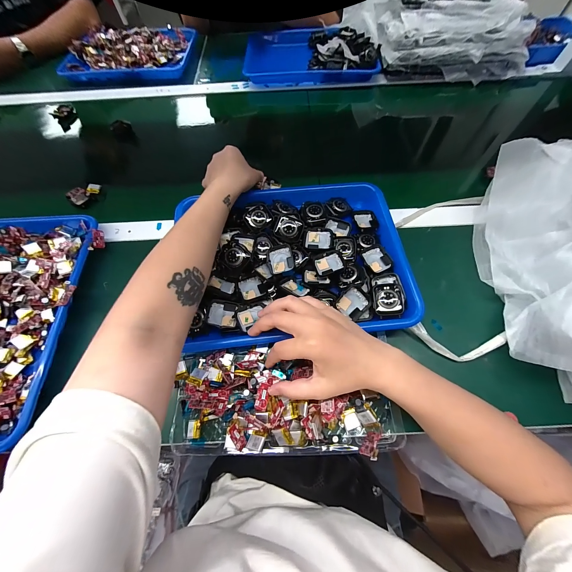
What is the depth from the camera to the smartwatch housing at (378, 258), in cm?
35.2
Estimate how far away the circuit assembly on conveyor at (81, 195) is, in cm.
45.3
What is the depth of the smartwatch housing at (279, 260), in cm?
35.1
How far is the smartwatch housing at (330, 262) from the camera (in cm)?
35.0
